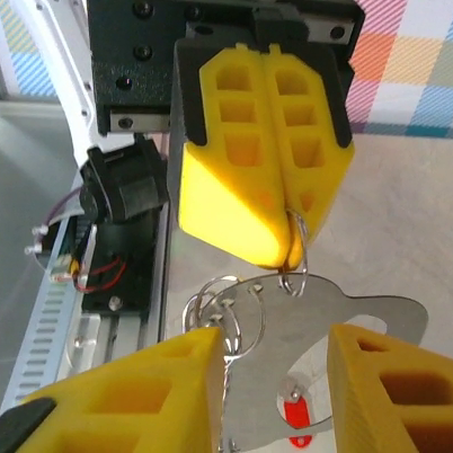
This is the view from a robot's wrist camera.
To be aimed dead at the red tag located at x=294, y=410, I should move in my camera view down.
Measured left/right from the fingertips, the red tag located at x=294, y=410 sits 2.2cm right.
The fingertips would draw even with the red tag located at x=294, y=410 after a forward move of 21.1cm.
